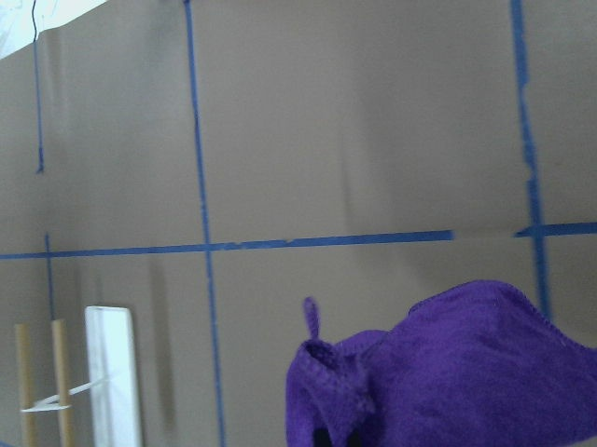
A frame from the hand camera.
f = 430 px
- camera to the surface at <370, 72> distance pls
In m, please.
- The camera is 0.458 meters from the surface at <370, 72>.
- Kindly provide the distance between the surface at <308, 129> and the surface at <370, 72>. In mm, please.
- About 94 millimeters apart.
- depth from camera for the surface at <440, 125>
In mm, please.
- About 421 millimeters.
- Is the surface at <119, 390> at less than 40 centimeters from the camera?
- no
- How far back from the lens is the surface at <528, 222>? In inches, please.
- The surface at <528, 222> sits about 15.1 inches away.
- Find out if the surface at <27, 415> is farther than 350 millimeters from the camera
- yes
